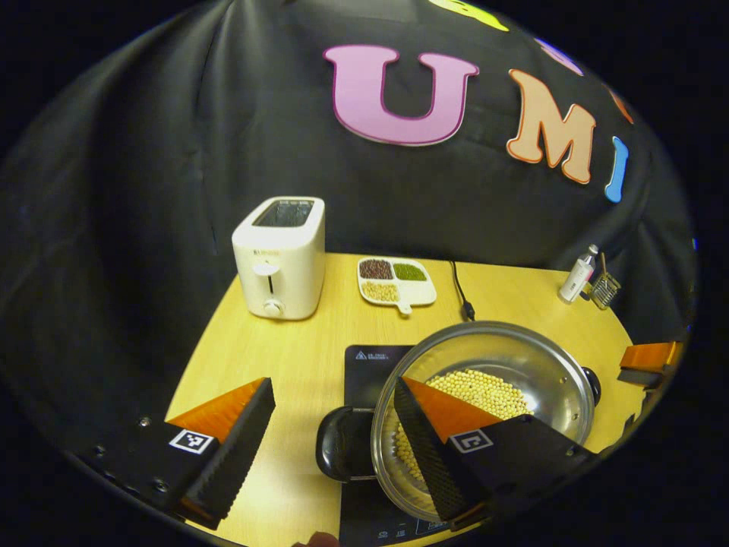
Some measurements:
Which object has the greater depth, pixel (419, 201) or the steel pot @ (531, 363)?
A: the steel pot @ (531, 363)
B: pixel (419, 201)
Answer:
B
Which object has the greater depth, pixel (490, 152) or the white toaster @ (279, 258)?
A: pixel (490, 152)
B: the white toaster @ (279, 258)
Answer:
A
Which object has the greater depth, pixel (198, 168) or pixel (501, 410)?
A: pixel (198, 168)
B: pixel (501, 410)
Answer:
A
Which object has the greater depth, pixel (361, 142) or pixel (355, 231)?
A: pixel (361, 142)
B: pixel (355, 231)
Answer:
B
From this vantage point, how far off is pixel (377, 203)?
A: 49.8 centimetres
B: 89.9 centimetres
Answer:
A
